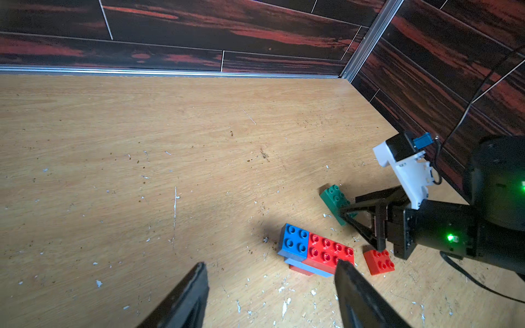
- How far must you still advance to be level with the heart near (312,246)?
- 9.7 centimeters along the approach axis.
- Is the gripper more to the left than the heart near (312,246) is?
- yes
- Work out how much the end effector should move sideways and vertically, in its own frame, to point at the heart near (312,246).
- The gripper should go 5.4 centimeters right and 9.6 centimeters down.
